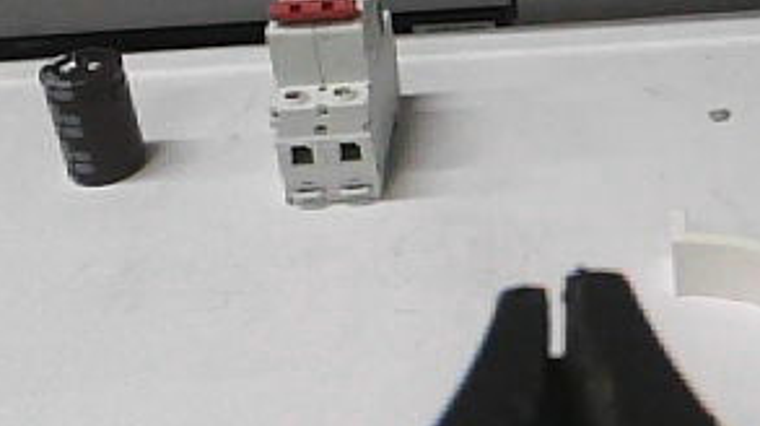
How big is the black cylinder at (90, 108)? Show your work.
Physical span ≈ 5.3 cm
Endpoints: (75, 50), (111, 183)
Apparent span = √((111 - 75)² + (183 - 50)²) = 138 px
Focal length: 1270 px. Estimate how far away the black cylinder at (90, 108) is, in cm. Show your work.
Depth = focal length × physical span / apparent span = 1270 × 5.3 / 138 = 48.8 cm
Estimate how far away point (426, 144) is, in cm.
50.5
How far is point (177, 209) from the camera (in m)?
0.477
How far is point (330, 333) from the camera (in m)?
0.406
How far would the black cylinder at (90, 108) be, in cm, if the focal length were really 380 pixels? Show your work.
Depth = focal length × physical span / apparent span = 380 × 5.3 / 138 = 14.6 cm
